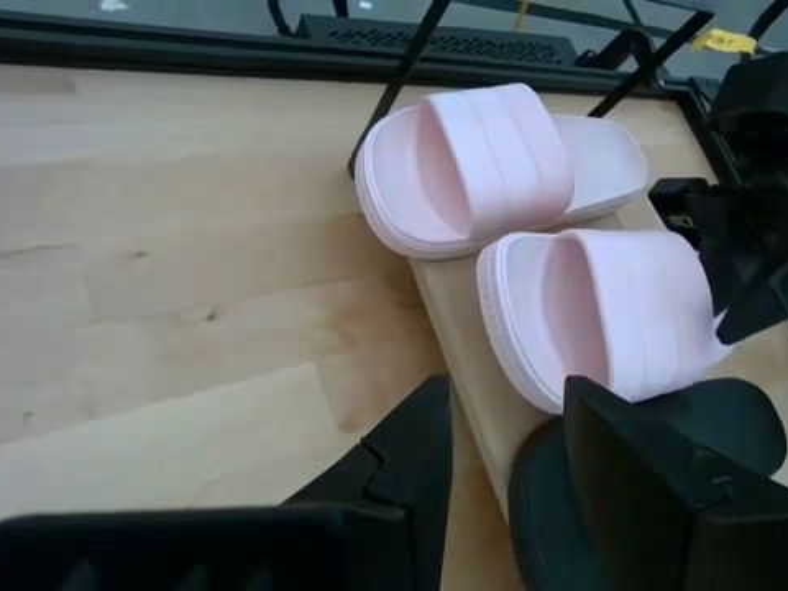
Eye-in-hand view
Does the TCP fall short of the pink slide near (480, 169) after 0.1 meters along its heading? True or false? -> true
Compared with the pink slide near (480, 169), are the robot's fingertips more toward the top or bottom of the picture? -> bottom
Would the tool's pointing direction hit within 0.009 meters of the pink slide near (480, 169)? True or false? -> false
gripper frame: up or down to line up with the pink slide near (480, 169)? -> up
